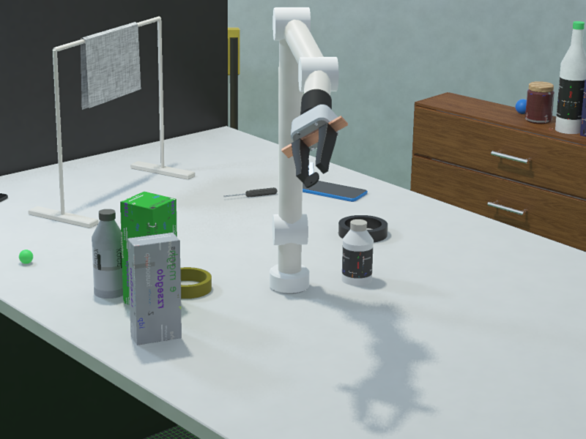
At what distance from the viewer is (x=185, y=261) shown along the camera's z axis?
254.0cm

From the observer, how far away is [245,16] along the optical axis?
196.49 inches

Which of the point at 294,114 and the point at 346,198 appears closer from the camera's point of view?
the point at 294,114

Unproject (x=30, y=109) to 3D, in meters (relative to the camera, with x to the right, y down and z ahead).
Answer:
(-0.603, -0.253, 3.023)

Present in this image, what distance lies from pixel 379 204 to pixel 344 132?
91.37 inches

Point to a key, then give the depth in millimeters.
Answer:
(311,177), 1984 millimeters

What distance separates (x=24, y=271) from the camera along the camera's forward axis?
97.67 inches

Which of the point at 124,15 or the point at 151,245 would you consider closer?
the point at 151,245

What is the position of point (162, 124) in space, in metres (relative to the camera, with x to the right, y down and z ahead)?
(-0.298, -0.218, 3.007)

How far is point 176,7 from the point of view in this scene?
3.219m

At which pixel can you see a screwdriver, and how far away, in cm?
[257, 192], 289.5 cm

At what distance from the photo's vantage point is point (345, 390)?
2049 mm

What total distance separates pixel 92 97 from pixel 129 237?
55.1 cm

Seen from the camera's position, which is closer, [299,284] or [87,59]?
[299,284]

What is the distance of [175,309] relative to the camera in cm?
219.5

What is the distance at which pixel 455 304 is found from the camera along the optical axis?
236.7 centimetres

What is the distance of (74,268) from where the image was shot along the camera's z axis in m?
2.498

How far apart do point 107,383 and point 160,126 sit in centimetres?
76.6

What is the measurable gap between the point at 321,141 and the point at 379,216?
0.799m
